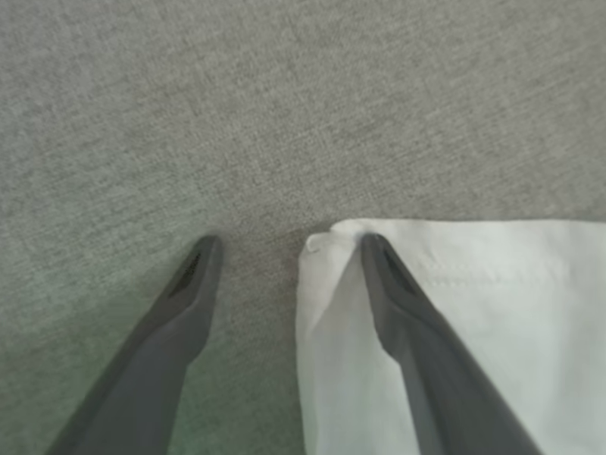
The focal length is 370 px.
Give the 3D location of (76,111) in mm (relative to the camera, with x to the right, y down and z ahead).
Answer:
(-62, -32, 96)

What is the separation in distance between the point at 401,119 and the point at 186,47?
0.065 m

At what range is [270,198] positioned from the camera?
10.8 cm

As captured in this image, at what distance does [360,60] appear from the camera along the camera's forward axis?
0.107m

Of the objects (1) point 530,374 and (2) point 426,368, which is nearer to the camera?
(2) point 426,368

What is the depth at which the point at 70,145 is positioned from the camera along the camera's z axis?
3.81 inches

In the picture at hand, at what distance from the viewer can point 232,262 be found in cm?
10.7

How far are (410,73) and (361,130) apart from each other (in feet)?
0.074

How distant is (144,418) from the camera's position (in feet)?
0.217

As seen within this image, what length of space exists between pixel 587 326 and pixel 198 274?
0.389ft

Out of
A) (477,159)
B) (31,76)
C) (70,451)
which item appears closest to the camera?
(70,451)

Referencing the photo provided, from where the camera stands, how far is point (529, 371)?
0.117 metres

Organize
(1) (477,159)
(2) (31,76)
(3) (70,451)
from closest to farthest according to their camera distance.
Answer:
(3) (70,451) < (2) (31,76) < (1) (477,159)

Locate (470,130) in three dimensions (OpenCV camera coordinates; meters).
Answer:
(0.051, -0.030, 0.115)

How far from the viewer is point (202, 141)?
103 mm

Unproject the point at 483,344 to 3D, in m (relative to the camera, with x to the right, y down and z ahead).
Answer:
(0.055, 0.036, 0.116)

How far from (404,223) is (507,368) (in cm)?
5.5

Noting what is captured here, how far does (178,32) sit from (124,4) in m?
0.016

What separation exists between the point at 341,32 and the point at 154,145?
6.3cm

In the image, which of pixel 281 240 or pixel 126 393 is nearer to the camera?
pixel 126 393

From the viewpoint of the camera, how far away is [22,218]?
9.6 cm

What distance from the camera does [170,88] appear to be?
0.328 ft

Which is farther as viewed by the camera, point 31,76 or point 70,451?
point 31,76
